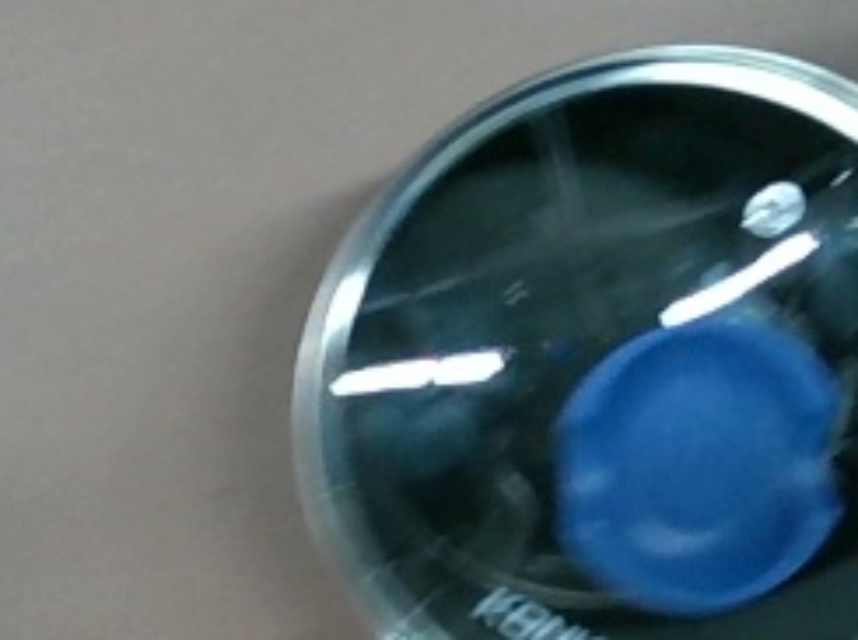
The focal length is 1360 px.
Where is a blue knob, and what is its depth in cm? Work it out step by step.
Pixel: (695, 435)
Endpoints: (698, 323), (698, 613)
Size in the image = 613 - 323 = 290 px
Actual size ≈ 6.0 cm
Depth = focal length · actual size / size in the image = 1360 · 6.0 / 290 = 28.1 cm
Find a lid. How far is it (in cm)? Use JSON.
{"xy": [663, 375], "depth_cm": 28.0}
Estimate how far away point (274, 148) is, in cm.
39.4
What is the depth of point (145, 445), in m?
0.416
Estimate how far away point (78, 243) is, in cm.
40.2
